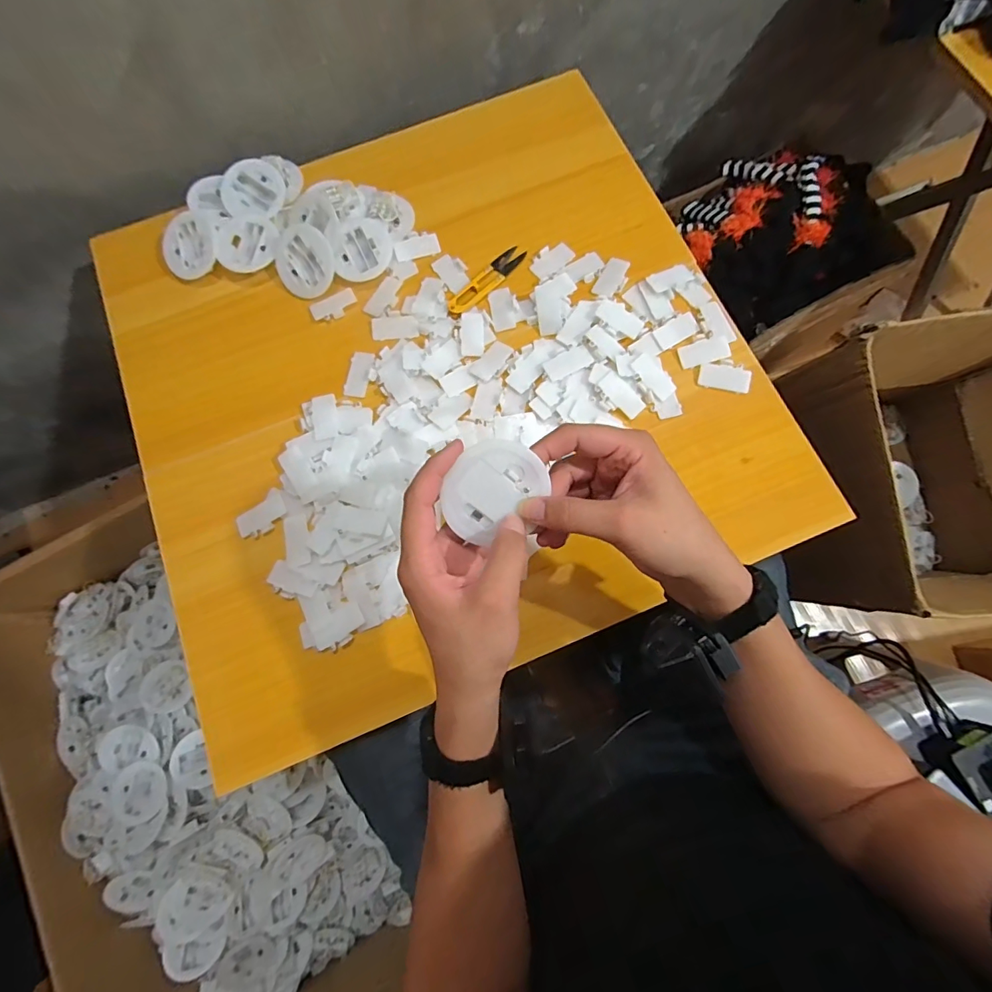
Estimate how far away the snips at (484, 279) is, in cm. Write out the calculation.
Edge pixels: (450, 314), (525, 250)
True size ≈ 10.3 cm
Size in pixels = sqrt((525 - 450)^2 + (314 - 250)^2) = 99 px
Focal length ≈ 460 px
Depth = focal length * true size / size in pixels = 460 * 10.3 / 99 = 47.9 cm
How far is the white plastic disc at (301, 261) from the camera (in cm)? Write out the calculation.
Edge pixels: (303, 222), (303, 299)
True size ≈ 7.9 cm
Size in pixels = 299 - 222 = 77 px
Depth = focal length * true size / size in pixels = 460 * 7.9 / 77 = 47.2 cm
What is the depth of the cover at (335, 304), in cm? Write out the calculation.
Edge pixels: (311, 316), (355, 295)
True size ≈ 5.1 cm
Size in pixels = sqrt((355 - 311)^2 + (316 - 295)^2) = 49 px
Depth = focal length * true size / size in pixels = 460 * 5.1 / 49 = 47.9 cm
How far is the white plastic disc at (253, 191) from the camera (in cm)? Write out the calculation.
Edge pixels: (219, 187), (286, 187)
True size ≈ 7.3 cm
Size in pixels = 286 - 219 = 67 px
Depth = focal length * true size / size in pixels = 460 * 7.3 / 67 = 50.1 cm
